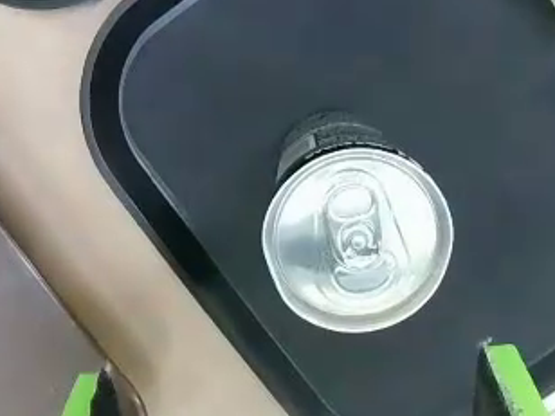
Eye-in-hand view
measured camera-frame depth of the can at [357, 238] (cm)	19.0
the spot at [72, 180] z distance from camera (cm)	30.1
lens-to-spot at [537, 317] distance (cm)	30.9
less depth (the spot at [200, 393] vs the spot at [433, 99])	spot at [433, 99]
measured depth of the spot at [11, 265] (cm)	31.0
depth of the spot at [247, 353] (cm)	31.1
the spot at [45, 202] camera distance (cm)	30.4
